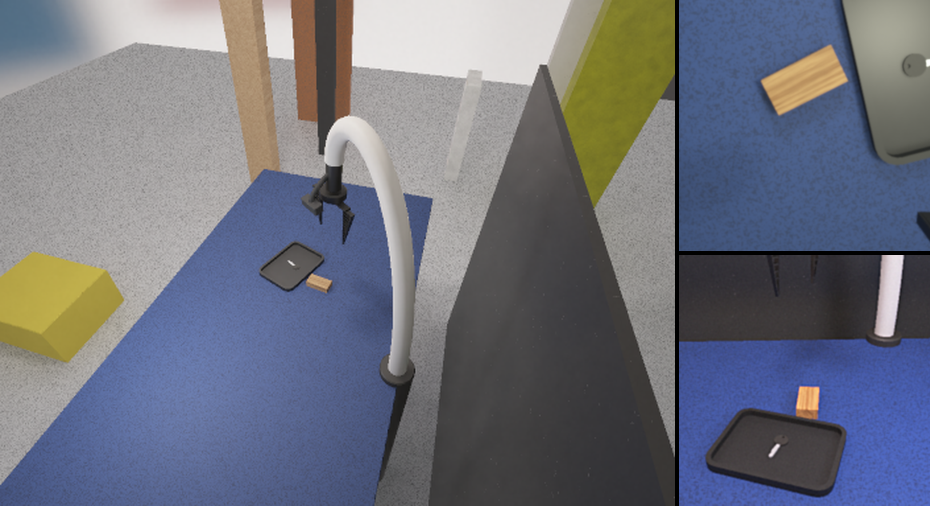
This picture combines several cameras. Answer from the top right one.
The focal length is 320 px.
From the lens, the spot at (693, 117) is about 32 centimetres away.
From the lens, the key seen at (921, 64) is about 31 centimetres away.
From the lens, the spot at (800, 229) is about 35 centimetres away.
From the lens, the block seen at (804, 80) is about 30 centimetres away.
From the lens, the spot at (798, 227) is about 35 centimetres away.
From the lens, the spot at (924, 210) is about 35 centimetres away.
